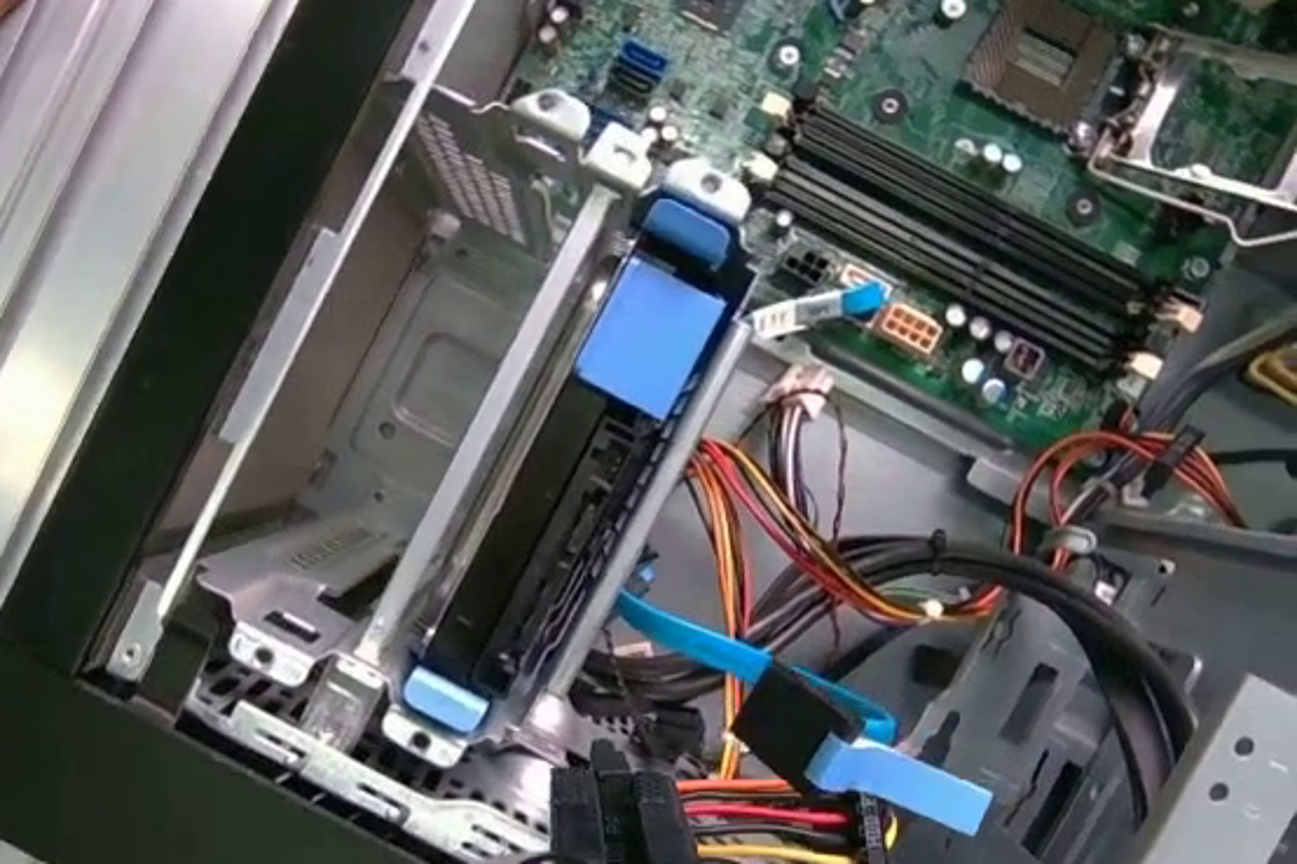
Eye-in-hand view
How wide is the square chip seen at <1045, 55> from the gripper's point of view? 42 mm
please estimate depth for the square chip seen at <1045, 55> 317 mm
